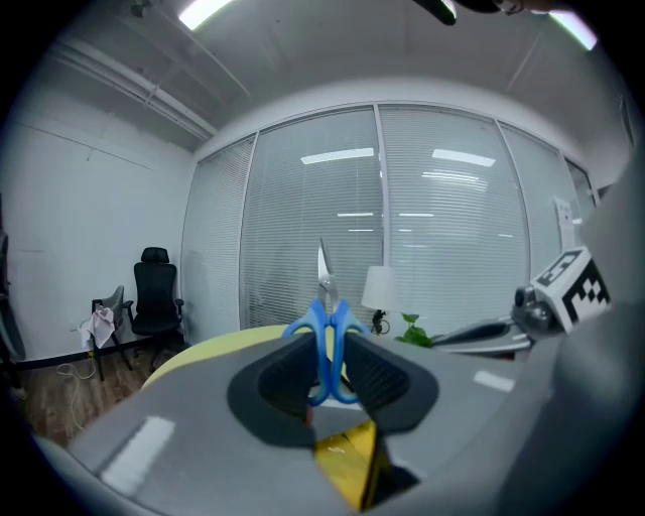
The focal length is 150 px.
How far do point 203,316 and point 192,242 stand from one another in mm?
807

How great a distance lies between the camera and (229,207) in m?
1.21

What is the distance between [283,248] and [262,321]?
0.58 m

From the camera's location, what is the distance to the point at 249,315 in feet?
3.56

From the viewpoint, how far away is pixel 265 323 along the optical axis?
40.94 inches

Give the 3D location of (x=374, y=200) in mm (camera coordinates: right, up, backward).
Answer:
(306, 349, -871)

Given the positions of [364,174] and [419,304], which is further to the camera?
[364,174]

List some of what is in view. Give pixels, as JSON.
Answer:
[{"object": "blue handles", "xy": [326, 341]}]

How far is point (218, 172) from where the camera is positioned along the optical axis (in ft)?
4.30

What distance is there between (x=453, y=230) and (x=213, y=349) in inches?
53.47

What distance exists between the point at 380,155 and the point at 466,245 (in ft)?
2.54

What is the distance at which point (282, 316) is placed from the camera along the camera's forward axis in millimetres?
1004

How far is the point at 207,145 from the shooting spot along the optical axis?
1.43 m

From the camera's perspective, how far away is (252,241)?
1.11 metres

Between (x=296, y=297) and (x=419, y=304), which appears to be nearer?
(x=419, y=304)

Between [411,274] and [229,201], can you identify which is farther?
[229,201]

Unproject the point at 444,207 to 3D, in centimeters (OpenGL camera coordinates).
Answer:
(72.4, 30.0, -74.8)

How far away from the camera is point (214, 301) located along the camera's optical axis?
120.8 cm
